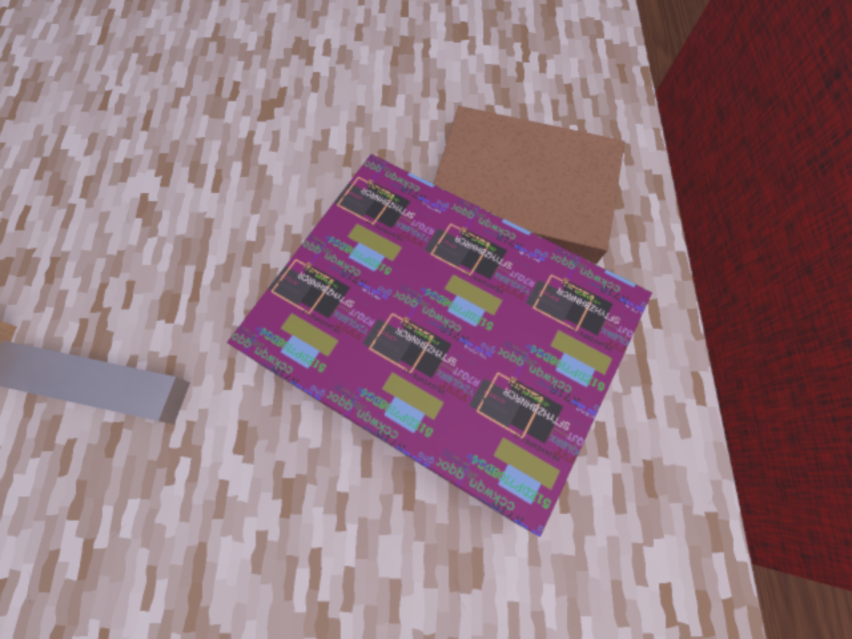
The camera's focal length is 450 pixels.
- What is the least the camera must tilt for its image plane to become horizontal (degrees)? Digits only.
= 19
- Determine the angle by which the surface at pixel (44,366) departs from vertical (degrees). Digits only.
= 90
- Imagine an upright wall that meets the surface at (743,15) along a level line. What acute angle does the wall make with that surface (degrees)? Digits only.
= 0
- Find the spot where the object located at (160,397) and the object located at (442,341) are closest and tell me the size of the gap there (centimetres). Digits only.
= 6.1
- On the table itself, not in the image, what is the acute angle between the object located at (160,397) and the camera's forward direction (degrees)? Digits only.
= 78
